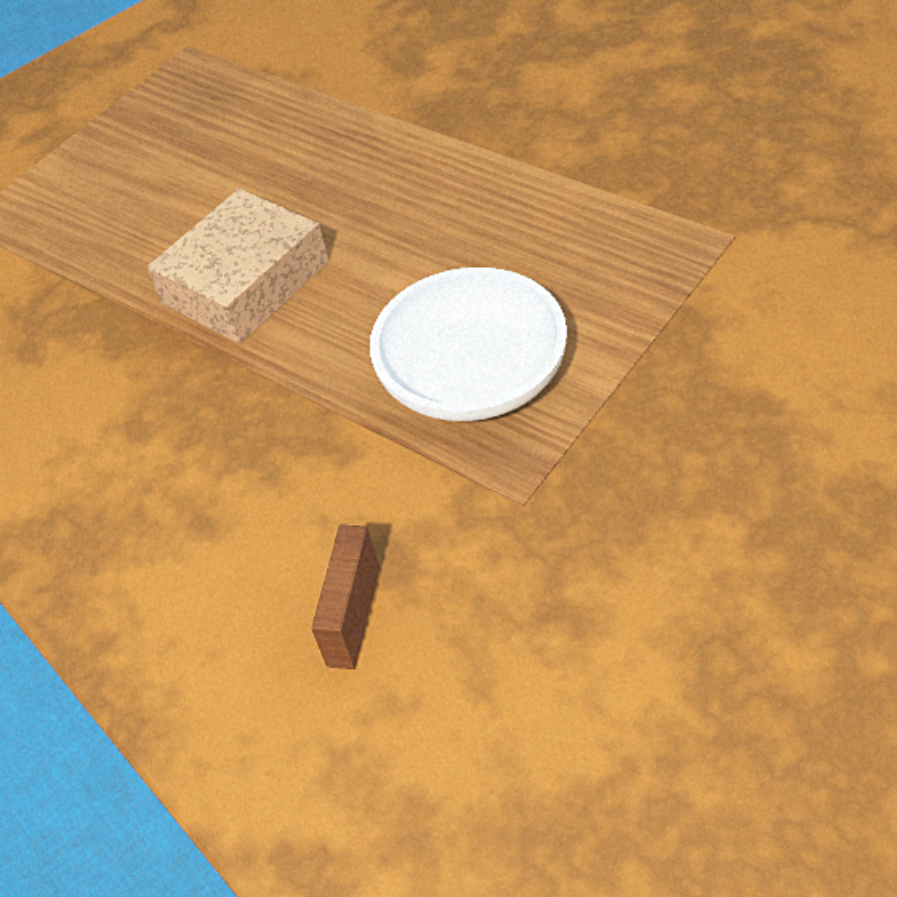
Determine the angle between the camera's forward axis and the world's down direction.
39°
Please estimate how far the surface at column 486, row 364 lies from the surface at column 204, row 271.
6.1 inches
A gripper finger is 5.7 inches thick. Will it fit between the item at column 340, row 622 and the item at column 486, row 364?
no
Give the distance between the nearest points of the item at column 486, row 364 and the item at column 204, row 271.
2.7 inches
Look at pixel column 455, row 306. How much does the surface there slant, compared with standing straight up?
52°
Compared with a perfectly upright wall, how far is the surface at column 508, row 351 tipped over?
90°
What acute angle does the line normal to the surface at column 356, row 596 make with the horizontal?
2°
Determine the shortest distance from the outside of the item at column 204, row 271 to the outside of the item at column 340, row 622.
6.1 inches
